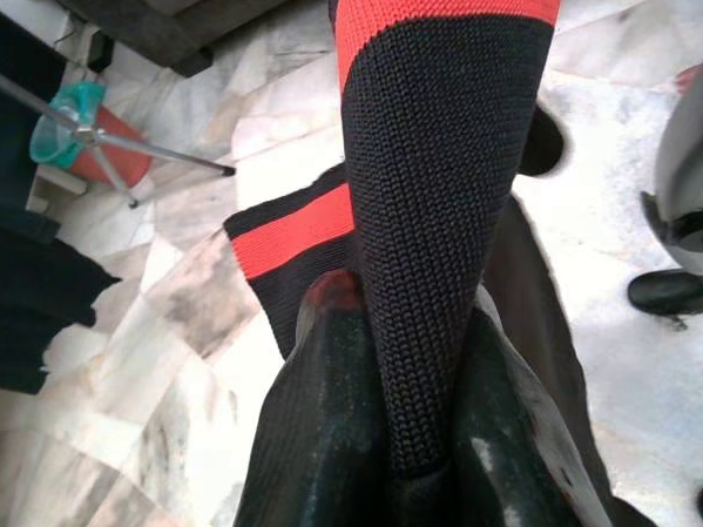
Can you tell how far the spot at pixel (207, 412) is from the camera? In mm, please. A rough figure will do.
1046 millimetres
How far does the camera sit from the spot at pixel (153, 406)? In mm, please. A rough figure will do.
1124 millimetres
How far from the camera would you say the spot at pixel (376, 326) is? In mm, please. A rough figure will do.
62 millimetres
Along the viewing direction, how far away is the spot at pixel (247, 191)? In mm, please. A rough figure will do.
1214 millimetres
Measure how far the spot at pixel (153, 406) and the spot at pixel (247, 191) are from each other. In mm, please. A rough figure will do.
570 millimetres
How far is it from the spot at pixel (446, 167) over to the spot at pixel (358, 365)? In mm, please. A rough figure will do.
28 millimetres
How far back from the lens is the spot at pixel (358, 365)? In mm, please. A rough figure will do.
60 millimetres
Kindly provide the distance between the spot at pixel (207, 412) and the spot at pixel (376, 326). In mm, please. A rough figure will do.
1084 millimetres
